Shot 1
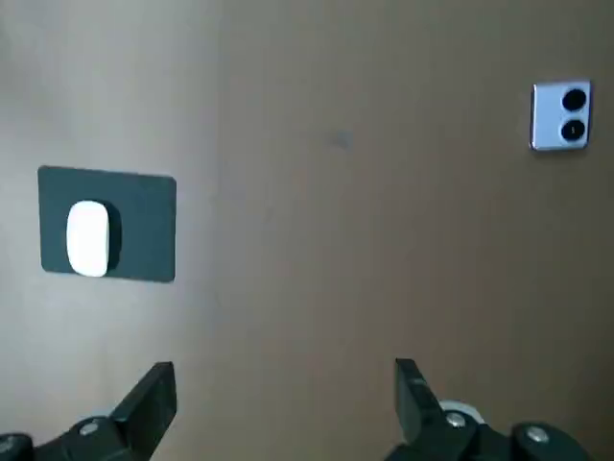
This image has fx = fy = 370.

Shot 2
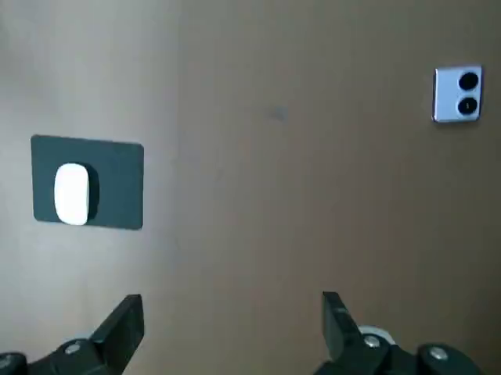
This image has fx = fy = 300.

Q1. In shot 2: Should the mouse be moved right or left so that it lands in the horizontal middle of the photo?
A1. Right

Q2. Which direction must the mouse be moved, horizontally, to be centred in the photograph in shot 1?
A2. Right

